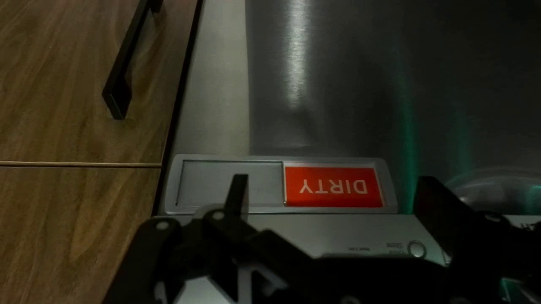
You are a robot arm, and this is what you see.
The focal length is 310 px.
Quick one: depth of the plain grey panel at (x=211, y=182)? 0.240 metres
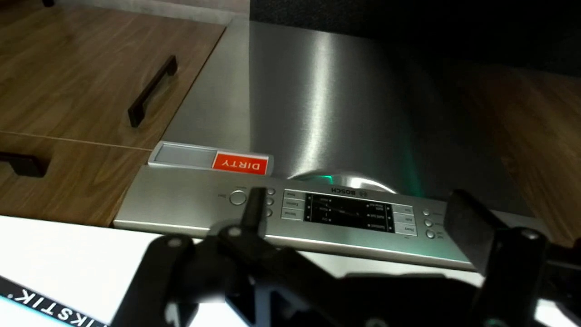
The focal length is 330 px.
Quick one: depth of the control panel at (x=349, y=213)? 0.444 metres
